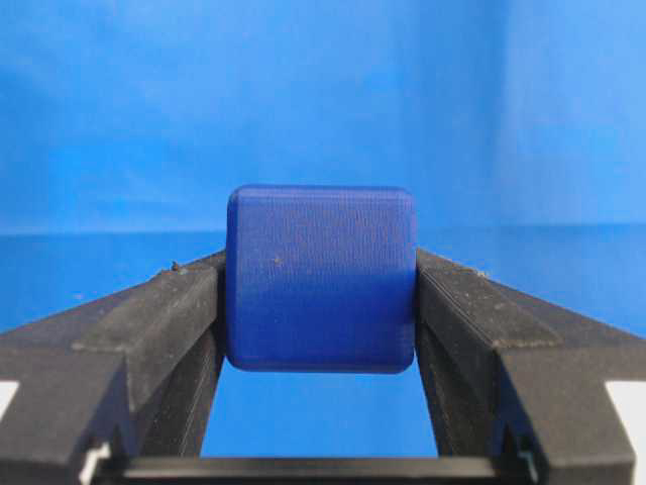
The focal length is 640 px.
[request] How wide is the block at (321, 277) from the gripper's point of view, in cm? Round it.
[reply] 4 cm
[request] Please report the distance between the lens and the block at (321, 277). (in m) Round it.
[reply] 0.14 m
